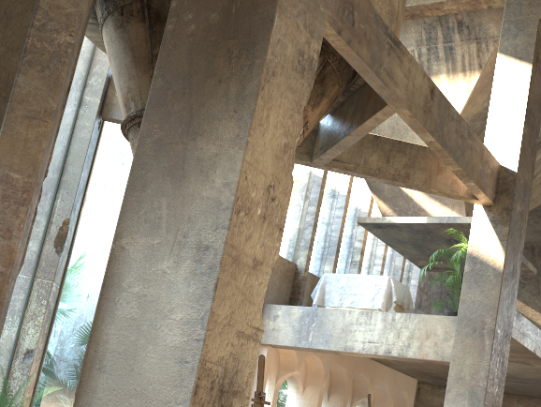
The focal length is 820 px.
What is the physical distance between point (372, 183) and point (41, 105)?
417 inches

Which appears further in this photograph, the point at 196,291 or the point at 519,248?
the point at 519,248

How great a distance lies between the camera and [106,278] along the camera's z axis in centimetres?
621

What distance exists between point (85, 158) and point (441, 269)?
9.12 m

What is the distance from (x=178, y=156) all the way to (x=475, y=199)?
6.99 m

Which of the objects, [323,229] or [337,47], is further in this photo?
[323,229]

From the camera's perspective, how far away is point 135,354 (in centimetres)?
578

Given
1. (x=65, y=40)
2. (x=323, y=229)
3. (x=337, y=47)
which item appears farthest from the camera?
(x=323, y=229)

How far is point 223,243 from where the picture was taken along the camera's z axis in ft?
18.7

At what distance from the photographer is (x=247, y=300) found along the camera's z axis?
5.85 metres

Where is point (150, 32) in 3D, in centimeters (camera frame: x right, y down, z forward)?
(-129, -184, 937)

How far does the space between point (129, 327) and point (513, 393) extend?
46.7 ft

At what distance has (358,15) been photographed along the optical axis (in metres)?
8.92

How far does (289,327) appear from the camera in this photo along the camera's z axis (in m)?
14.0

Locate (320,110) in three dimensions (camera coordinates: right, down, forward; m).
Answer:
(0.62, -1.12, 10.18)

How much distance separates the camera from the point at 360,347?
13.1 metres

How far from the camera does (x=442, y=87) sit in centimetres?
1488

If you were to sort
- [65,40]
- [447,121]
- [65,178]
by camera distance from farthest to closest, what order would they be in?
[65,178] → [447,121] → [65,40]

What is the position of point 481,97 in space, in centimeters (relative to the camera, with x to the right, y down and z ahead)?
(380, -189, 1482)

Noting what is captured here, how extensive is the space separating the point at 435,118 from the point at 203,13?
466 centimetres

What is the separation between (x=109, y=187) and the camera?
175 ft

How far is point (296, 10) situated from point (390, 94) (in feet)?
11.0

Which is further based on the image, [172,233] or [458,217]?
[458,217]
